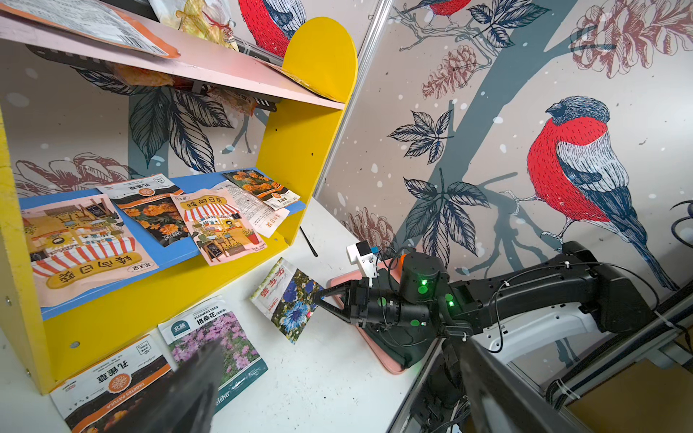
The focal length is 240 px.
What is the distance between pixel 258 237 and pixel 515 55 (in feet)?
2.569

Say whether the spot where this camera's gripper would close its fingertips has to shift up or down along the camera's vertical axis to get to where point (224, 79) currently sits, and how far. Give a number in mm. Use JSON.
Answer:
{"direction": "up", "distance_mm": 195}

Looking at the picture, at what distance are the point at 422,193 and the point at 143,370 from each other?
0.801 metres

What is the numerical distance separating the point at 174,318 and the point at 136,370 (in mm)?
85

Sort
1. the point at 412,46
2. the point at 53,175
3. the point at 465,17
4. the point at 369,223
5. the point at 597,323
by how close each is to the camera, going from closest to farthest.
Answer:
the point at 597,323 → the point at 53,175 → the point at 465,17 → the point at 412,46 → the point at 369,223

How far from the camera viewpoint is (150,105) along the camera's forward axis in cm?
56.9

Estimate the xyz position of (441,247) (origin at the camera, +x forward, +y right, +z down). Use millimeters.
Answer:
(831, 338, 116)

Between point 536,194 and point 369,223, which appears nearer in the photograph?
point 536,194

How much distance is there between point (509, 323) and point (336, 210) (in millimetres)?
771

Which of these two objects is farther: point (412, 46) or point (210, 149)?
point (412, 46)

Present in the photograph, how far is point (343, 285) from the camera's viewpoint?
0.449m

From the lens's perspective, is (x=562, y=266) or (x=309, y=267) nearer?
(x=562, y=266)

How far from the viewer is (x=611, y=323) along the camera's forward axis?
35.7cm

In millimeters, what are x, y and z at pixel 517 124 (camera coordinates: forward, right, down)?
(664, 480, -222)

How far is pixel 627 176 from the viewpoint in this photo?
55.5 cm

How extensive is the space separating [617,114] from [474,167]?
0.303 metres

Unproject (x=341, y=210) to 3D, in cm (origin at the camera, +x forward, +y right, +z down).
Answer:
(107.1, -0.3, -0.3)

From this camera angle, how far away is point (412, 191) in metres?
0.865

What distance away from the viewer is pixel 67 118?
0.483m

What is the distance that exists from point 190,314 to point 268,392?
0.192m

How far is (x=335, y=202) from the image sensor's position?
108.6cm

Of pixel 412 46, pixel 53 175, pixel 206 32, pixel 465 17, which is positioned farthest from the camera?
pixel 412 46

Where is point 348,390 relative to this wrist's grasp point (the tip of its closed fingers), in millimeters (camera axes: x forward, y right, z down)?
(378, 12, 276)

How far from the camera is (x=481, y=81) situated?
2.299ft

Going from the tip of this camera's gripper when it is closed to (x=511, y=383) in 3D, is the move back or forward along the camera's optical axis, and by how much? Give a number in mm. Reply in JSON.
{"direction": "back", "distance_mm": 25}

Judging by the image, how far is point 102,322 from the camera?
383 millimetres

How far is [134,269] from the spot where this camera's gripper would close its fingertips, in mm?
363
